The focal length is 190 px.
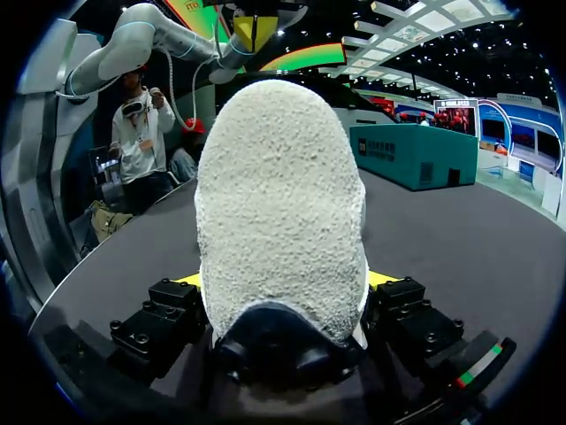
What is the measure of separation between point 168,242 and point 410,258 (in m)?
0.296

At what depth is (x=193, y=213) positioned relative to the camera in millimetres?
321

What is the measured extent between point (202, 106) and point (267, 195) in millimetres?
2813

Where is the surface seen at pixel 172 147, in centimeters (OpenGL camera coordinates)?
(-114.7, 56.4, -157.3)

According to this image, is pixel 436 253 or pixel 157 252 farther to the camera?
pixel 157 252

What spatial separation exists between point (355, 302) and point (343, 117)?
109.41 inches

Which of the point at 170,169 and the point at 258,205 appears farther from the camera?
the point at 170,169

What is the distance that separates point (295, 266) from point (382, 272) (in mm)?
123

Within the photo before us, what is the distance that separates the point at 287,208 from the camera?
6.1 cm

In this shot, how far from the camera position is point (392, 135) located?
374 mm

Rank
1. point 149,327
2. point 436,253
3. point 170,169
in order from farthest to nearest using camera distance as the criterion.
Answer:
1. point 170,169
2. point 436,253
3. point 149,327

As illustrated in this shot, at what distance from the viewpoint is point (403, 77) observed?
14.493 ft

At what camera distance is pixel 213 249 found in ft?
0.202

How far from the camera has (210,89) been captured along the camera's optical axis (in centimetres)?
213.6

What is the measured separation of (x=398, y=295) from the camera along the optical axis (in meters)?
0.062

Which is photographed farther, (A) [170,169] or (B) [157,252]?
(A) [170,169]

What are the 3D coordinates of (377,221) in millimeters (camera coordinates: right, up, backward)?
(121, -24, -231)

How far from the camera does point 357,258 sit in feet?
0.202

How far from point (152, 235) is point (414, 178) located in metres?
0.501

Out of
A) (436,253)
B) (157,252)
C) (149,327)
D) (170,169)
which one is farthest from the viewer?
(170,169)

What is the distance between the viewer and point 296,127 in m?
0.063

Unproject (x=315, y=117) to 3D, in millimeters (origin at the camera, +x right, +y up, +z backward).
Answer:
(10, 32, -64)

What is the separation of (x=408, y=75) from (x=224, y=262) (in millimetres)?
7454
